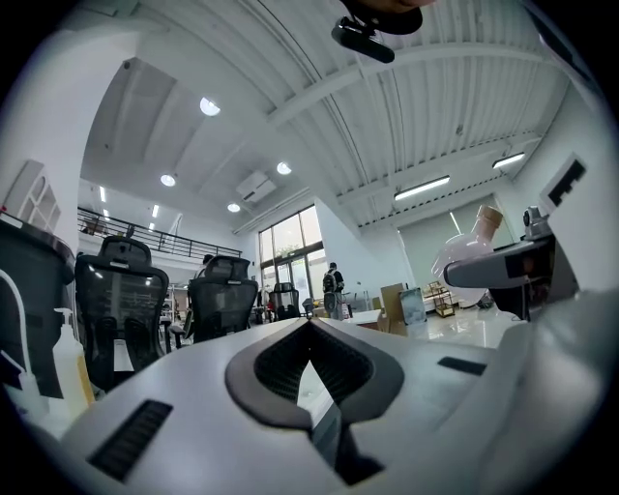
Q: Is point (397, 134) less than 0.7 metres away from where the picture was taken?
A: No
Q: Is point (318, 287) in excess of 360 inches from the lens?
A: No
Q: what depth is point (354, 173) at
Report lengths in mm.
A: 2235 millimetres
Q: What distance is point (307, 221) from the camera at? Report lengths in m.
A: 5.582 metres
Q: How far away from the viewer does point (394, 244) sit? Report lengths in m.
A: 3.726 metres
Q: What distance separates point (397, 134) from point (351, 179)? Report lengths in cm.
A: 102.6 centimetres
